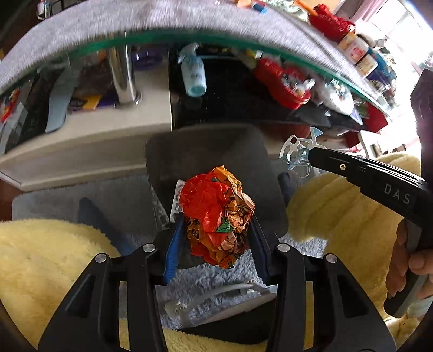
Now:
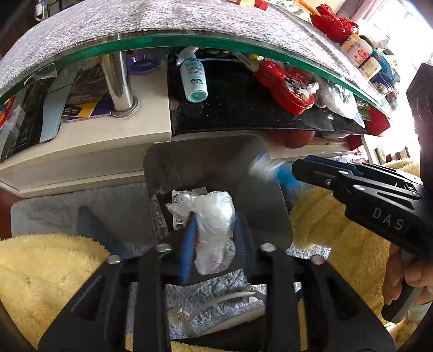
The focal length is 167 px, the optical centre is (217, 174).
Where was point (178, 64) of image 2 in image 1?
[179, 61]
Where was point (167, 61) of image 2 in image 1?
[169, 58]
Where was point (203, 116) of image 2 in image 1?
[202, 109]
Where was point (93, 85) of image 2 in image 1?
[98, 80]
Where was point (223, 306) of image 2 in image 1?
[221, 299]
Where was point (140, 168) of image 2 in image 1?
[141, 160]
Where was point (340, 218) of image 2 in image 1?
[336, 209]
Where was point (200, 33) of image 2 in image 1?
[199, 31]
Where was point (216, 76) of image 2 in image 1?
[215, 73]
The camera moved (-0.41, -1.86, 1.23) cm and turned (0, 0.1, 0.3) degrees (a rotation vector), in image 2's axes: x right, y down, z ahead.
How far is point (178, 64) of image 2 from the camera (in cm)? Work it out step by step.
Same point in image 1: (179, 61)
Lens distortion: too large to triangulate
Estimated depth ≈ 28.4 cm
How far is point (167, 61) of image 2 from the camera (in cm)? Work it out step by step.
Same point in image 1: (169, 58)
Lens distortion: too large to triangulate
Estimated depth ≈ 29.3 cm
